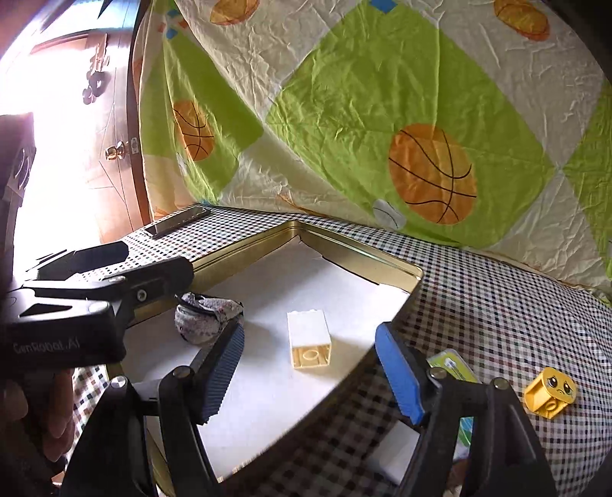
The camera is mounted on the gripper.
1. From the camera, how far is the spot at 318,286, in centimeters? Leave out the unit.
27.4
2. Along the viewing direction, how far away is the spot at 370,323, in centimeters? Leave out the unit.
22.6
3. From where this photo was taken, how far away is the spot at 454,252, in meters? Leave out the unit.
0.366
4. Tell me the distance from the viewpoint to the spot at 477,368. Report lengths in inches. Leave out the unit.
6.7
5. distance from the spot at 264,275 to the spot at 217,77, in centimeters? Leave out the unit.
44.2
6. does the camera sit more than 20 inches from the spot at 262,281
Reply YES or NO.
NO
